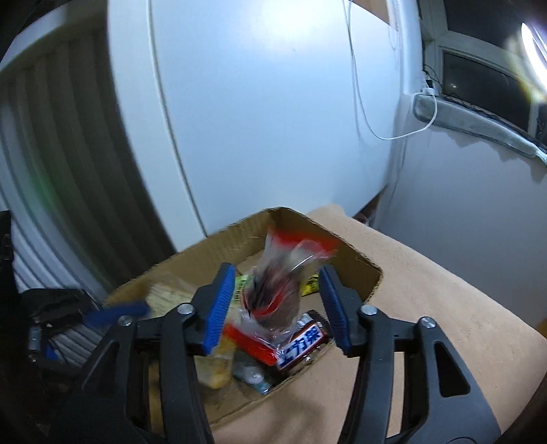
Guess how far the point at <431, 184> is from the lens.
A. 363 cm
B. 52 cm
C. 100 cm
D. 190 cm
=> B. 52 cm
Which is the more faraway one, the point at <249, 206> or the point at <396, 137>?
A. the point at <249, 206>
B. the point at <396, 137>
=> B. the point at <396, 137>
Need depth of the point at <142, 64> from the camera.
A. 33 cm
B. 19 cm
C. 11 cm
D. 57 cm
=> C. 11 cm
Please give distance of the point at <165, 323> from the point at <213, 43>.
A. 49 cm
B. 23 cm
C. 33 cm
D. 15 cm
=> B. 23 cm
how far apart the point at <396, 137> and the point at <311, 209>
A. 56 cm
B. 120 cm
C. 82 cm
D. 39 cm
=> D. 39 cm
Checking: how far is the point at <142, 64> from the point at <431, 184>?
A. 73 cm
B. 111 cm
=> A. 73 cm
the depth at the point at <165, 323>?
A. 6 cm
B. 4 cm
C. 10 cm
=> A. 6 cm
How far into the scene is the point at <213, 43>, counting from the camera?
A. 31 cm
B. 15 cm
=> B. 15 cm
